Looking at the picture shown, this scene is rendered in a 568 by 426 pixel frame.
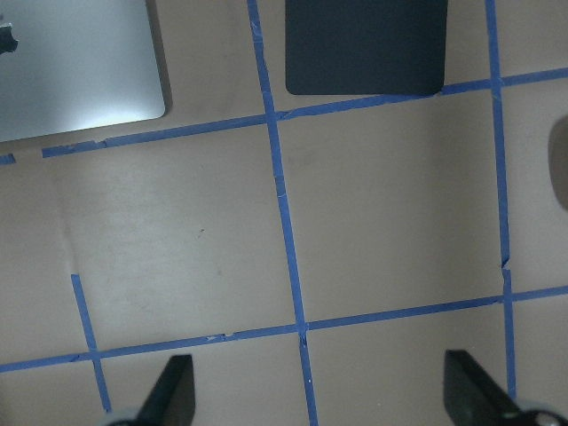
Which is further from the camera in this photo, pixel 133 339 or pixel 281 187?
pixel 133 339

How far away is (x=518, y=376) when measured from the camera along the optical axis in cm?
48.8

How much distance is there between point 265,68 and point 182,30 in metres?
0.09

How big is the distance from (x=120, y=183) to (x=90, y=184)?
0.03m

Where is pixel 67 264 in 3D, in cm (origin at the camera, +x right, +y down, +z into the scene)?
(-24.6, 5.8, 46.5)

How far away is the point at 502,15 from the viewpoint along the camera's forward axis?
1.370 feet

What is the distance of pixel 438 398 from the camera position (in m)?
0.49

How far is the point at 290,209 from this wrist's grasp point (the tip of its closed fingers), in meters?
0.30

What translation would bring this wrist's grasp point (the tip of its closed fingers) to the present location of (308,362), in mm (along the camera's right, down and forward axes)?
(15, 118, 325)

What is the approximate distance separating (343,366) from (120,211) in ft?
1.02

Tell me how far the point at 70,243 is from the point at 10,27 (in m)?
0.23

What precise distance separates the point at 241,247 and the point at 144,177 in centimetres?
13.0

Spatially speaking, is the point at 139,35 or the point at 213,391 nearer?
the point at 139,35

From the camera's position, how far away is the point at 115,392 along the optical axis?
49.4cm

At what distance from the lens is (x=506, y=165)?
1.457 ft

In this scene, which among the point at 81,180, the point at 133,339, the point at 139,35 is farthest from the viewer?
the point at 133,339

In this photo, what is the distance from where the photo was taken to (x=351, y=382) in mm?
490

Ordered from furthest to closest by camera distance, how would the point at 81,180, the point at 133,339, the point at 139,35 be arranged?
1. the point at 133,339
2. the point at 81,180
3. the point at 139,35

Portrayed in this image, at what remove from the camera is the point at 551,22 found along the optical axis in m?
0.42

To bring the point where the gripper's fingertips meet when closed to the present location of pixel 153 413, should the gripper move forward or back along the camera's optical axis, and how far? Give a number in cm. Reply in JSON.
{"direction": "back", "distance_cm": 5.0}

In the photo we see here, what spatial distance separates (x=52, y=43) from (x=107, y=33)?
5.8cm

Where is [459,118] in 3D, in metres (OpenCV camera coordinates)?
(0.183, -0.100, 0.436)

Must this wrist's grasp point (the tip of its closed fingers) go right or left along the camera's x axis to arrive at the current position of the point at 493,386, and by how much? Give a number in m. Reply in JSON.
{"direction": "right", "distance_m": 0.048}

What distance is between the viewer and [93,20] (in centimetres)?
41.1

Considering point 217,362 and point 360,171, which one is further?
point 217,362

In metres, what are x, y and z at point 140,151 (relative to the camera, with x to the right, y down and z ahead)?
(-0.156, -0.066, 0.443)

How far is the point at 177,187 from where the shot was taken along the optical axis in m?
0.45
